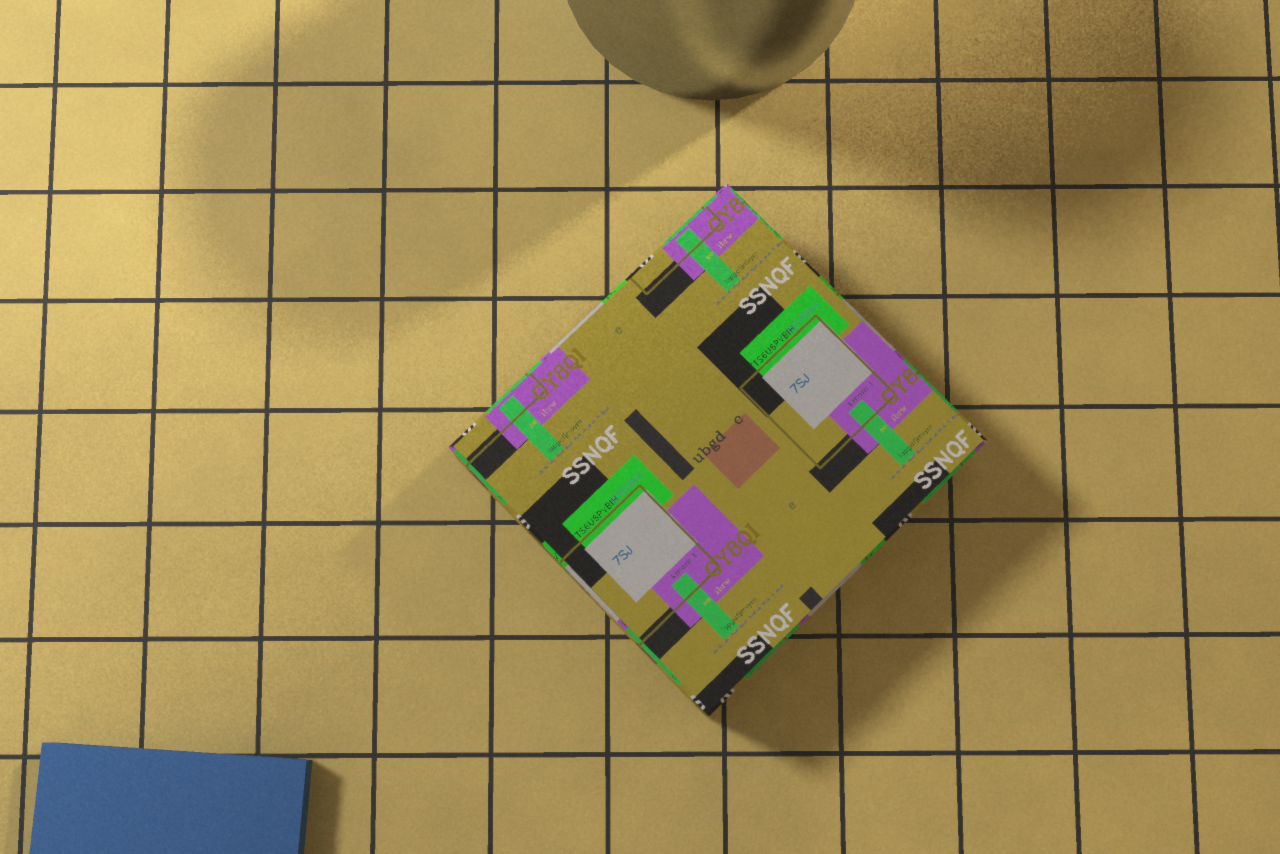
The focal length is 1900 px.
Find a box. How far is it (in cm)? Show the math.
Position in the image: (717, 448)
Edge pixels: (577, 582), (855, 310)
Size in the image = √((855 − 577)² + (582 − 310)²) = 389 px
Physical size ≈ 8.5 cm
Distance from the camera = focal length × physical size / size in the image = 1900 × 8.5 / 389 = 41.5 cm
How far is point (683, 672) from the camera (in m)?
0.406
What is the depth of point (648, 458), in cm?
41.4
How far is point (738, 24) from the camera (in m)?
0.406
